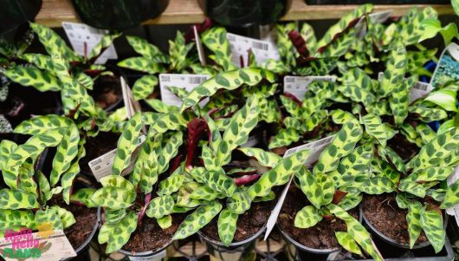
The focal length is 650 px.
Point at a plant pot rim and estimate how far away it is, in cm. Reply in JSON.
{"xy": [391, 239], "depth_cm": 100.2}
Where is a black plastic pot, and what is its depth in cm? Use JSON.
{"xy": [393, 244], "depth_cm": 100.2}
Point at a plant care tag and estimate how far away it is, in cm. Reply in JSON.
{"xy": [308, 162], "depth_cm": 107.3}
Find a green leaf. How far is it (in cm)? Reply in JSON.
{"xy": [227, 83], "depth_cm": 101.8}
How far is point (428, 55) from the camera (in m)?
1.154
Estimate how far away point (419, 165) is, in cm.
101.8
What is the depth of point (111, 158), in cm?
102.1
